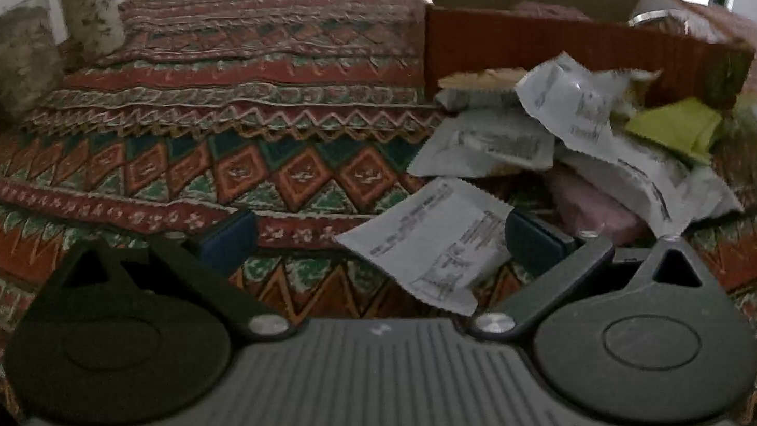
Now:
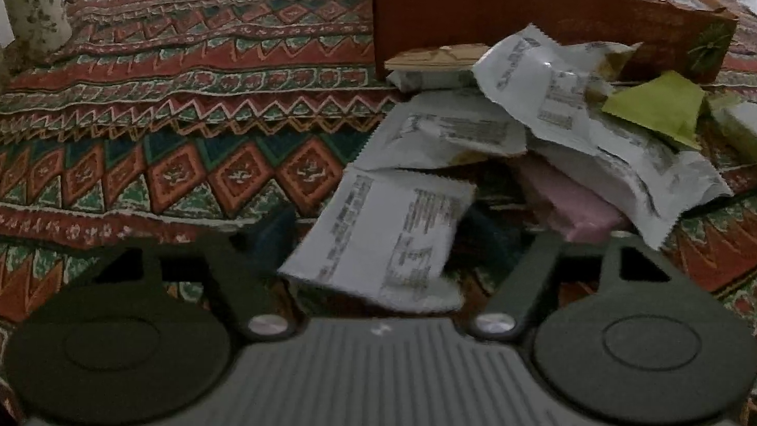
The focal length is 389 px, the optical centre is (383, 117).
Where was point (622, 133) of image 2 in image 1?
[641, 149]
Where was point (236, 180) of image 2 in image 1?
[298, 179]
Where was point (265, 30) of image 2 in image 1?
[318, 49]
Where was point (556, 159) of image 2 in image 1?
[582, 169]
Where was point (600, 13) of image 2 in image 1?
[627, 44]
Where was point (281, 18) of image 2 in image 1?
[333, 39]
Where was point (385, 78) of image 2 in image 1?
[433, 97]
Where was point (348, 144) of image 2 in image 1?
[400, 153]
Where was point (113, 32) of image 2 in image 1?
[168, 41]
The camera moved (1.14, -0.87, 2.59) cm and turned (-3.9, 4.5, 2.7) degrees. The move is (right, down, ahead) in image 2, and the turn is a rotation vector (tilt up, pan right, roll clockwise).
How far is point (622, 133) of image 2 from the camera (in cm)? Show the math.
Match in image 1: (641, 149)
Lens distortion: too large to triangulate
Depth ≈ 15.8 cm
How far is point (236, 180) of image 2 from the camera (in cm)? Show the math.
Match in image 1: (298, 179)
Lens distortion: too large to triangulate
Depth ≈ 18.3 cm
